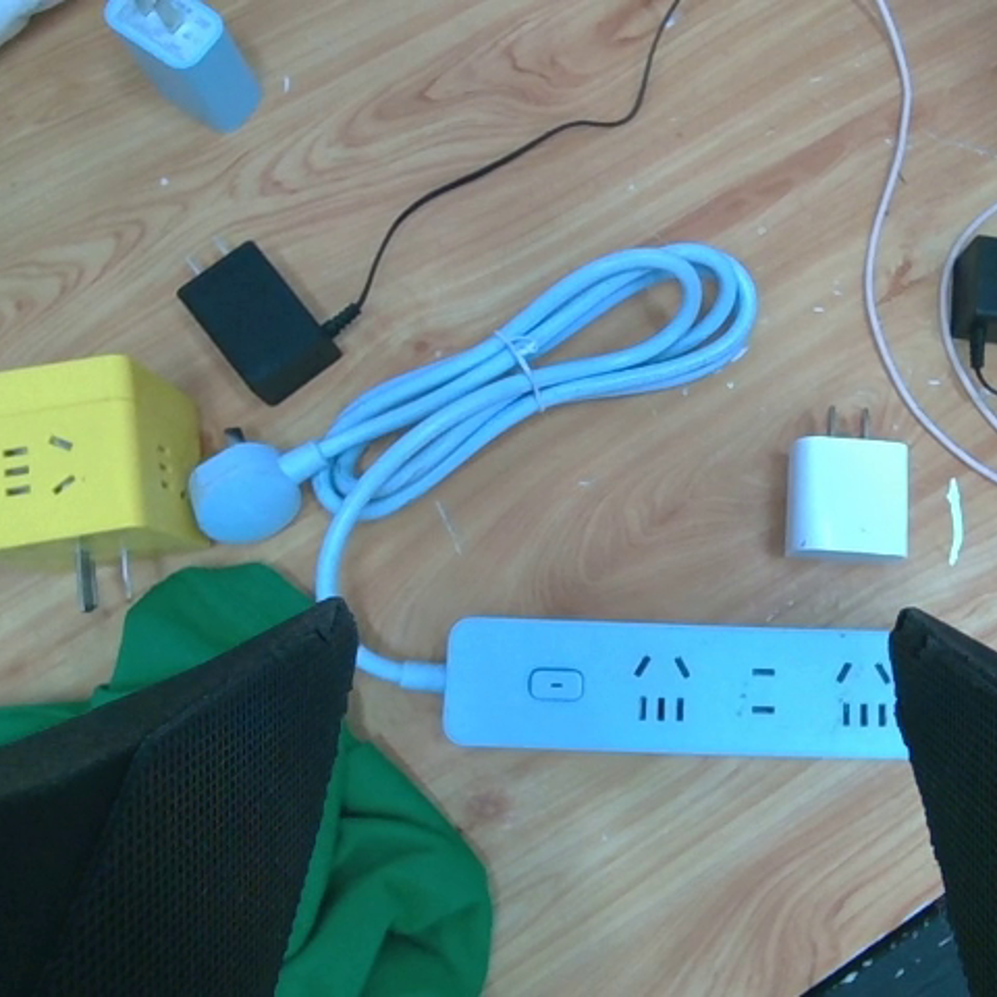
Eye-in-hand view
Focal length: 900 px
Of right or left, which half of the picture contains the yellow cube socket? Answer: Left.
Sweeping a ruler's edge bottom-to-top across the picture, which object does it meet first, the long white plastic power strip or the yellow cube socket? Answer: The long white plastic power strip.
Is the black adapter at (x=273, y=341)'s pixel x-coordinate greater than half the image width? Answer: No.
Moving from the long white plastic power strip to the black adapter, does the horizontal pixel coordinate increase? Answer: No.
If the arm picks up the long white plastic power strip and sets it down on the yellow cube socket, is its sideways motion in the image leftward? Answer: Yes.
